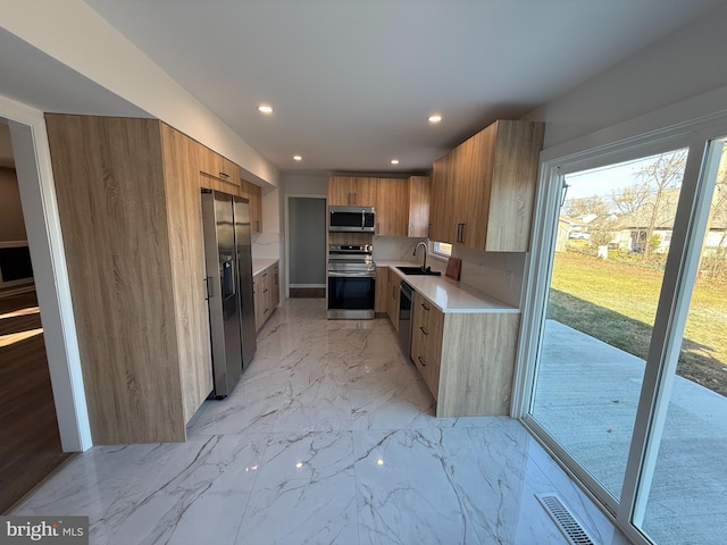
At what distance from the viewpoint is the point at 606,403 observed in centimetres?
176

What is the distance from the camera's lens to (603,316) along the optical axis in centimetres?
172

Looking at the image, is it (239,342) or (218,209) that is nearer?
(218,209)

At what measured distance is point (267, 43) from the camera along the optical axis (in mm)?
1422

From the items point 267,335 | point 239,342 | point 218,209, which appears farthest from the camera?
point 267,335

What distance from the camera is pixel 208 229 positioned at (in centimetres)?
219

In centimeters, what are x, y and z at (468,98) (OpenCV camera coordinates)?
(73, -121, 199)

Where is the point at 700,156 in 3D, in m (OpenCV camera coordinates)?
(1.42, -0.49, 1.21)

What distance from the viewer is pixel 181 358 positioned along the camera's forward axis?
76.6 inches

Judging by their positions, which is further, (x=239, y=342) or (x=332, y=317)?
(x=332, y=317)

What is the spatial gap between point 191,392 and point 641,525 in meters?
2.76

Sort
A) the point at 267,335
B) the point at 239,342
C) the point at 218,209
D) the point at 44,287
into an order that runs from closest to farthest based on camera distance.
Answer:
the point at 44,287 → the point at 218,209 → the point at 239,342 → the point at 267,335

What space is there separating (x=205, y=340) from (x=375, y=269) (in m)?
2.83

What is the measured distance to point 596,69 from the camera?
1585mm

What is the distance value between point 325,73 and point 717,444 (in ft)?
8.56

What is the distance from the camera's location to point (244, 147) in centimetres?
322

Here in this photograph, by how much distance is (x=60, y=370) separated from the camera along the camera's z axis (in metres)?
1.80

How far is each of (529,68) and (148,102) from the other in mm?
2130

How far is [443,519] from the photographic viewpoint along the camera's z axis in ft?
4.97

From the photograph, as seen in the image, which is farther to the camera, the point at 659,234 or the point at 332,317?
the point at 332,317

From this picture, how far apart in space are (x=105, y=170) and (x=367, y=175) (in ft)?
12.8

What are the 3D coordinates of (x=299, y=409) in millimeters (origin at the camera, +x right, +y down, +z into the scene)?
(-535, 1141, 2389)

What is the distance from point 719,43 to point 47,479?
155 inches
